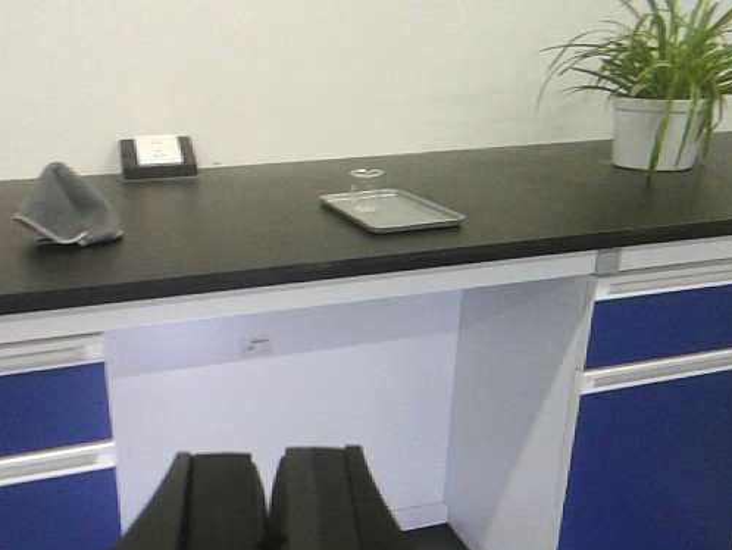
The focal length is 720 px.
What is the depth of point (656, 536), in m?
1.238
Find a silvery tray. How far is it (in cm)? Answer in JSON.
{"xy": [387, 209], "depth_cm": 111.4}
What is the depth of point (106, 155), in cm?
149.5
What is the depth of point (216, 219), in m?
1.098
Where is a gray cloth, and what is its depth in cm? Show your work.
Position in the image: (63, 209)
Edge pixels: (34, 185), (94, 241)
Size in pixels = √((94 − 34)² + (241 − 185)²) = 82 px
True size ≈ 11.5 cm
Distance = focal length × true size ÷ size in pixels = 720 × 11.5 ÷ 82 = 101.0 cm
